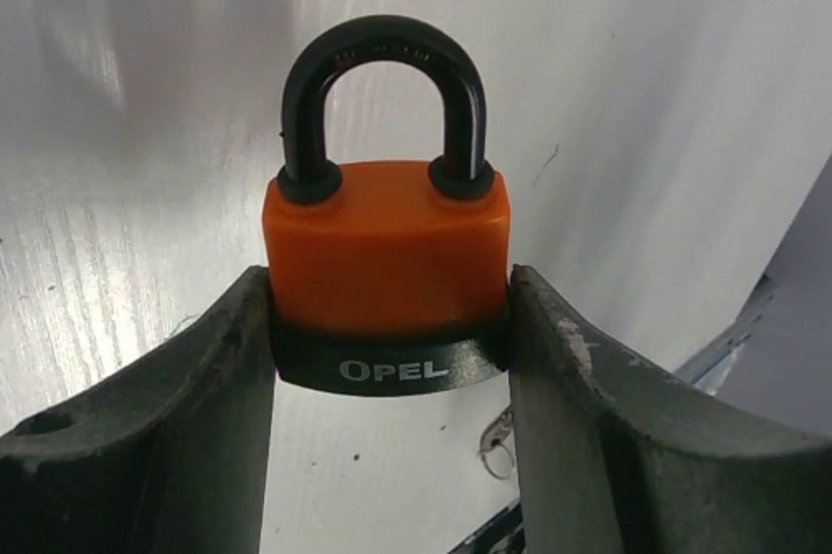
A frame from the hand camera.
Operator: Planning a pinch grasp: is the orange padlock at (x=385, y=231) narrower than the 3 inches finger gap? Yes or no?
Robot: yes
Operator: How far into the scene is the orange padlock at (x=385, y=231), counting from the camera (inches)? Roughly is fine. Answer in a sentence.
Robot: It's 5 inches away.
